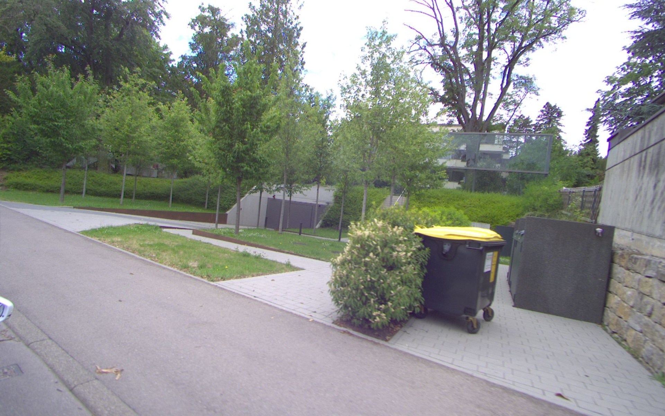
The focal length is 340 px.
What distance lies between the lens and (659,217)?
523cm

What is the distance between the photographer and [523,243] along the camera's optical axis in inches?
251

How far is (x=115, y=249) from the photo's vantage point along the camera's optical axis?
7.56 meters

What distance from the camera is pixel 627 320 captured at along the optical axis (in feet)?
16.3

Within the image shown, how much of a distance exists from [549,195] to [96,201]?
974 inches

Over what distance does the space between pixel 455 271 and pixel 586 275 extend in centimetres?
310

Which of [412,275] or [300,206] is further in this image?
[300,206]

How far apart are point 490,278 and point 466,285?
0.42 meters

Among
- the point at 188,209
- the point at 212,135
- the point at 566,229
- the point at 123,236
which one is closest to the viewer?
the point at 566,229

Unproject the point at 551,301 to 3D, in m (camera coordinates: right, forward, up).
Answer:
(3.88, 6.09, -1.44)

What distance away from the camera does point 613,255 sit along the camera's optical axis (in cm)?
581

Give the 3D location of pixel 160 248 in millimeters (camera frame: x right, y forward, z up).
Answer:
(-4147, 8160, -706)

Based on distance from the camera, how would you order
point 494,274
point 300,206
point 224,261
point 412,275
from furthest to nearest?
point 300,206 > point 224,261 > point 494,274 > point 412,275

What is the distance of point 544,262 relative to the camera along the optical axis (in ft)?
20.2

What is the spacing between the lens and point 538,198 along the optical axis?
1561 centimetres

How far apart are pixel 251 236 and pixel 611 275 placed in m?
9.90

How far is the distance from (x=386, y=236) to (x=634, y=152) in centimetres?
617

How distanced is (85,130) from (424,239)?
60.5ft

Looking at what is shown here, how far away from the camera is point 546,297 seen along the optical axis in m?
6.11

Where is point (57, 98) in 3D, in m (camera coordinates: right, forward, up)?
(-12.00, 14.84, 4.97)

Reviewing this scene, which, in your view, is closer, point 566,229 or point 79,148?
point 566,229

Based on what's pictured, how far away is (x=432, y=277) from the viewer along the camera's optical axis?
4684 millimetres

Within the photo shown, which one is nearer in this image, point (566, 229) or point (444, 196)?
point (566, 229)
